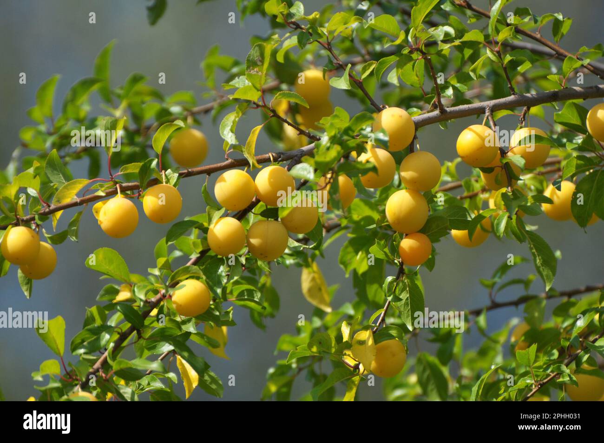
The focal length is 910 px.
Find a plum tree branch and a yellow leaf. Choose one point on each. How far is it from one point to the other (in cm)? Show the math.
Plum tree branch: pixel (308, 148), depth ≈ 58.3 cm
Yellow leaf: pixel (67, 195), depth ≈ 57.7 cm
Offset across the image ≈ 15.7 cm
Depth offset = 58.3 - 57.7 = 0.6 cm
Total distance = √(offset across the image² + depth offset²) = √(15.7² + 0.6²) = 15.7 cm
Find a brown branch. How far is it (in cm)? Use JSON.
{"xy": [388, 300], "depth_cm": 60.3}
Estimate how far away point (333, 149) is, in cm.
52.6
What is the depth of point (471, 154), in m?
0.569
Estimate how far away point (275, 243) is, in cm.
55.6
